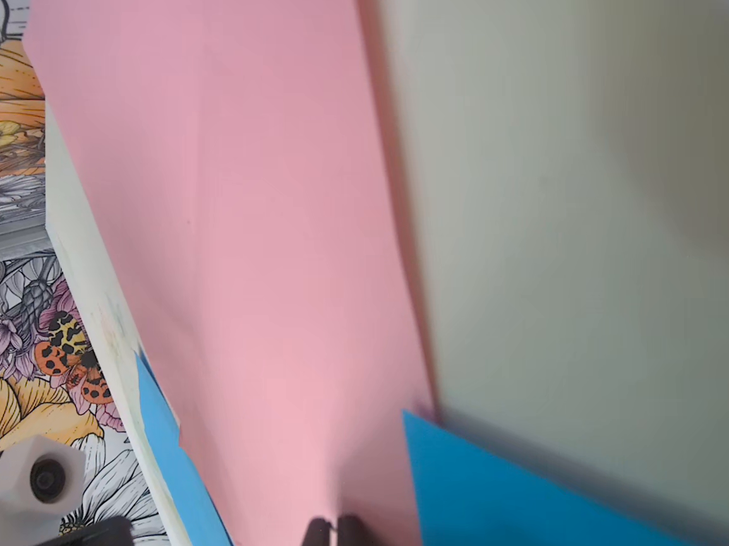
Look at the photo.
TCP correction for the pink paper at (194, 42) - 1.1 inches left and 3.6 inches up.
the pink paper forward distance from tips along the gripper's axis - 1.2 inches.
